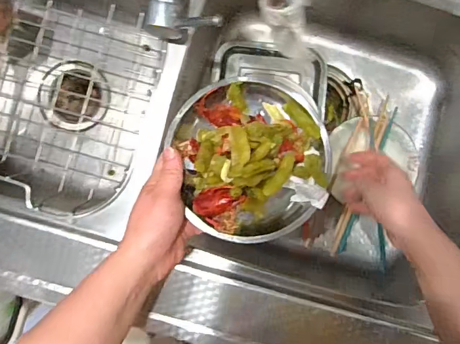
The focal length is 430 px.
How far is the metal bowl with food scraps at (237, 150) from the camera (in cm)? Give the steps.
Endpoints: (244, 77), (244, 243)
Real size ≈ 17.0 cm
Apparent size = 243 - 77 = 166 px
Depth = focal length * real size / apparent size = 430 * 17.0 / 166 = 44.0 cm
